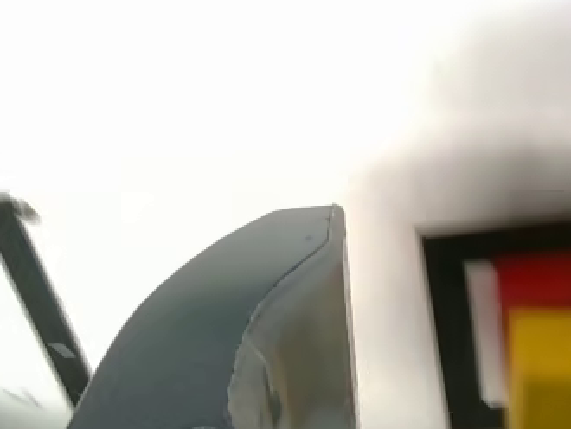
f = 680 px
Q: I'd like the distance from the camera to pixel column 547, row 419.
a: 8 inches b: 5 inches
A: a
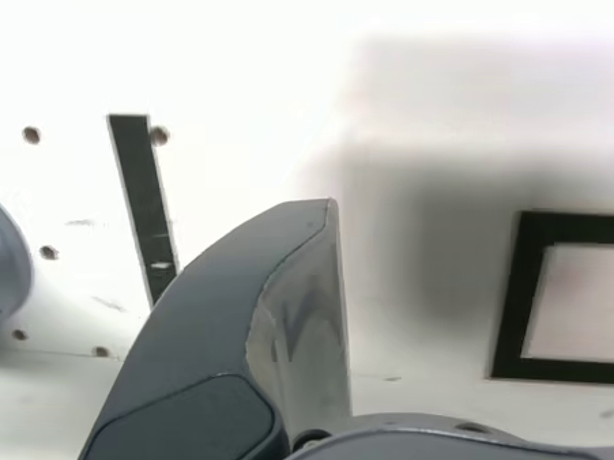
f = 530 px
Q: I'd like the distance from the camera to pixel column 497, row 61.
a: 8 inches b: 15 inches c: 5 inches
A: a
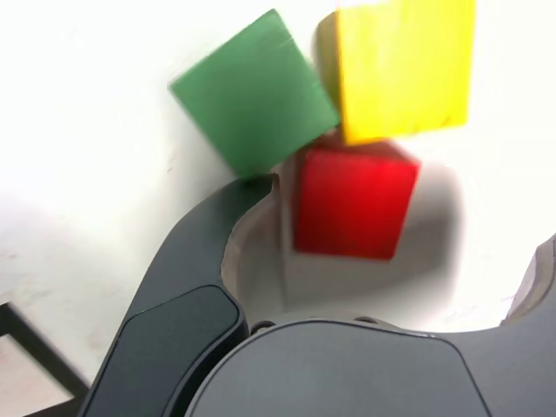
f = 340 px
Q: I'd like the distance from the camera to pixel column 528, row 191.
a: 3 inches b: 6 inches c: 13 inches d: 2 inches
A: b
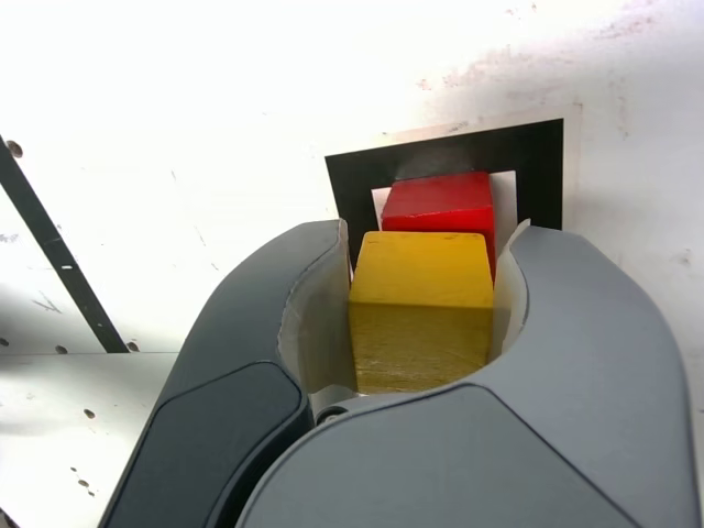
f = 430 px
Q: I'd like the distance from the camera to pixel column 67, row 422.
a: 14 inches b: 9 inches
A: a
